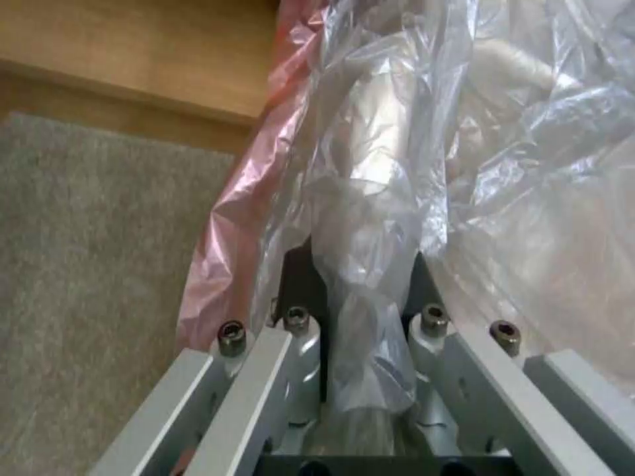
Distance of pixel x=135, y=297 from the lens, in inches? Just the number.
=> 13.9
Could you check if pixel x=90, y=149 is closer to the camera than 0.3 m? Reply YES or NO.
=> NO
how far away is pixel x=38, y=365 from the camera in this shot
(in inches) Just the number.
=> 12.3
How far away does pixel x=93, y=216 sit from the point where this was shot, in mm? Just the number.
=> 361
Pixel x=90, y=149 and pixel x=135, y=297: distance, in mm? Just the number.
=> 145
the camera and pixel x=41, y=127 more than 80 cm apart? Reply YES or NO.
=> NO
